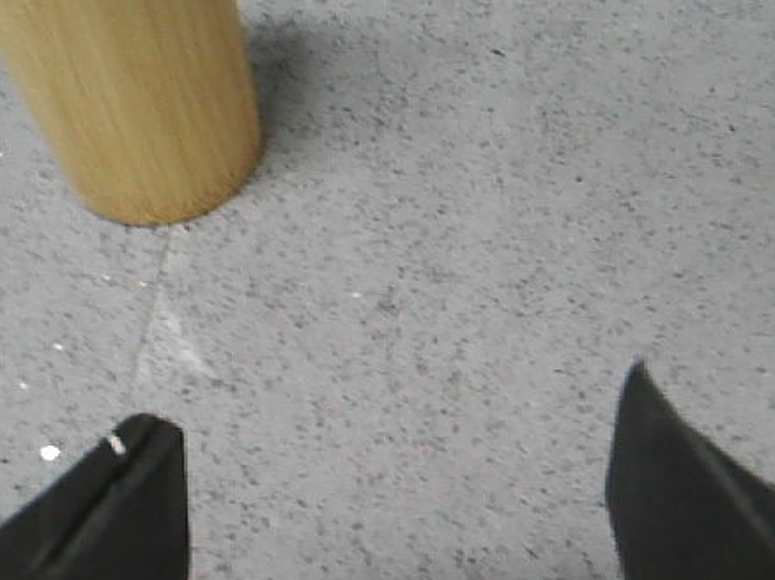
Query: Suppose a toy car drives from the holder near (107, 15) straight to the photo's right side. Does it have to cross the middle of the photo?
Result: Yes
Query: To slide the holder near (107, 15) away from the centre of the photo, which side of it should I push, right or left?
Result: Right
